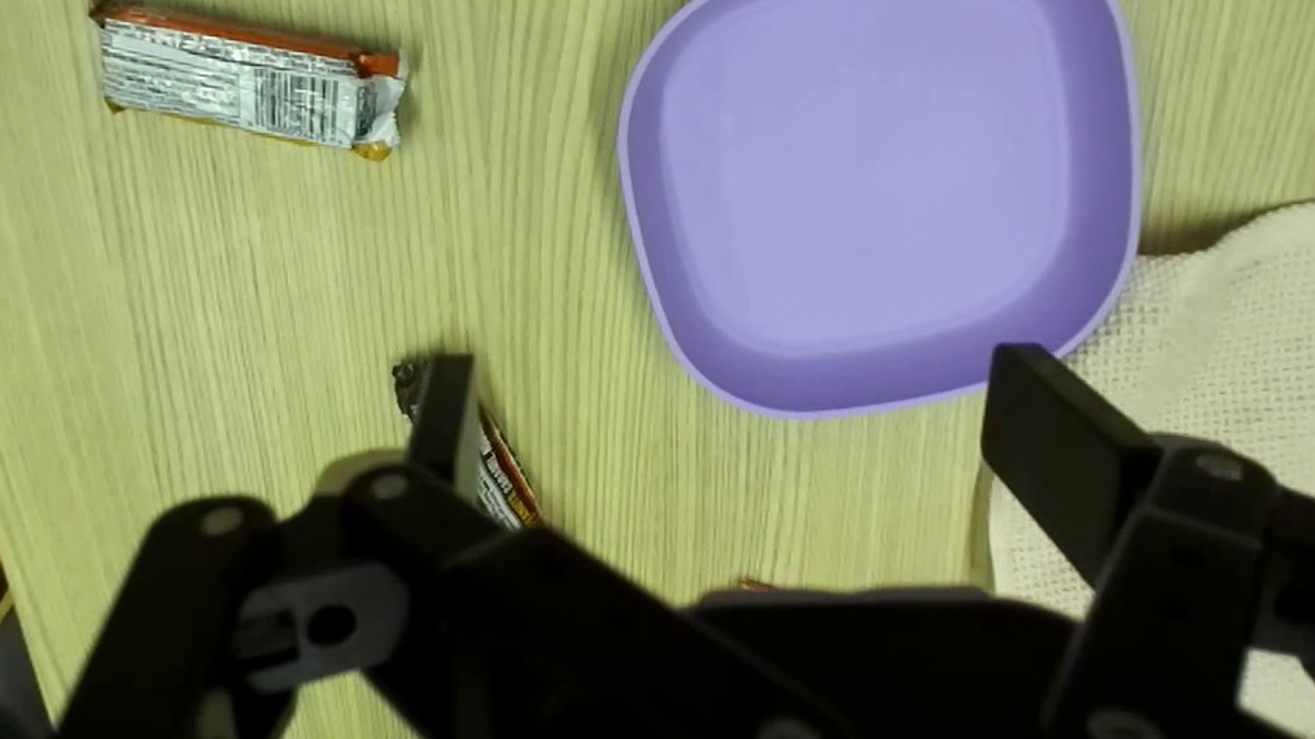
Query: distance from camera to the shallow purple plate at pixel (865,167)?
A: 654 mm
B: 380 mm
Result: B
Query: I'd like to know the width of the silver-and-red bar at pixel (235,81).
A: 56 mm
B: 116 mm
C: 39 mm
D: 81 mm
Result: C
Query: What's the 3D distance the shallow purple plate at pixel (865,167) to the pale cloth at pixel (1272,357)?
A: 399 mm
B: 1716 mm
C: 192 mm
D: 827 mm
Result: C
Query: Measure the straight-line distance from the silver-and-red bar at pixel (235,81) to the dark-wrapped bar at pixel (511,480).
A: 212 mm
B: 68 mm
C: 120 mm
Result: A
